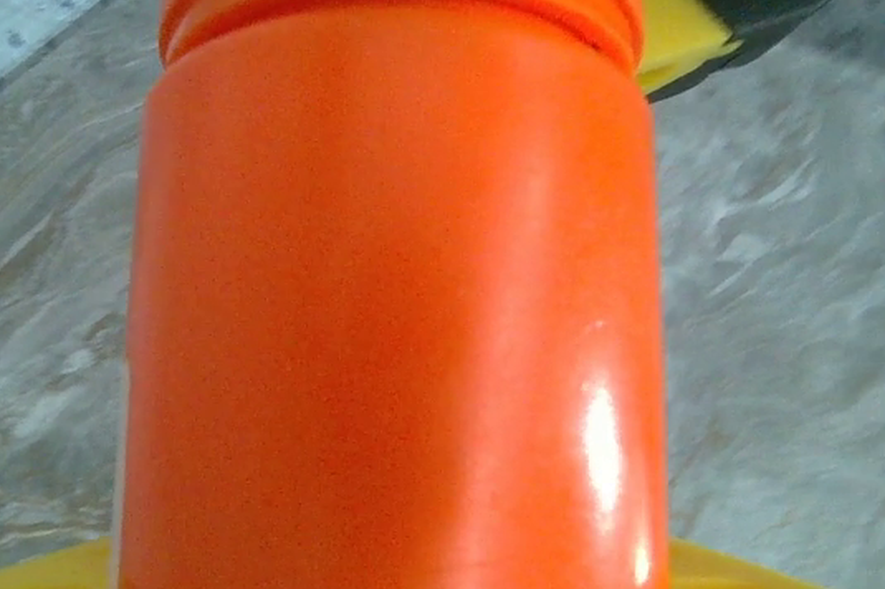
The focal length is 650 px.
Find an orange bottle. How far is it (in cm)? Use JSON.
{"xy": [394, 485], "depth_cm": 5.0}
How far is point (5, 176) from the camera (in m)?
0.417
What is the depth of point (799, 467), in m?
0.333
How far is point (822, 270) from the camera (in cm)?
39.8
